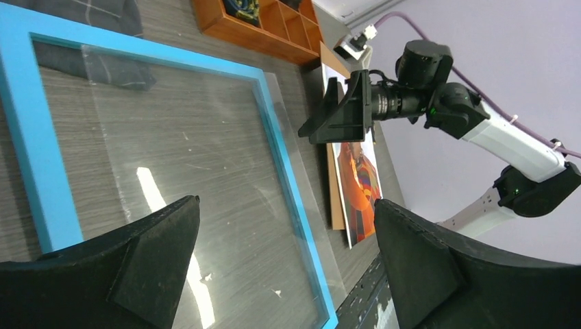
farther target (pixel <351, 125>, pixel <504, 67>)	pixel <504, 67>
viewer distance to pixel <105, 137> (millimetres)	280
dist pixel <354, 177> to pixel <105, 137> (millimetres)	528
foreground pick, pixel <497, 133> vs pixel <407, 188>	pixel <497, 133>
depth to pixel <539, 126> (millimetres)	865
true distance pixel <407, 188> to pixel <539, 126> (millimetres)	426
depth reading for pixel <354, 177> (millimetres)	692
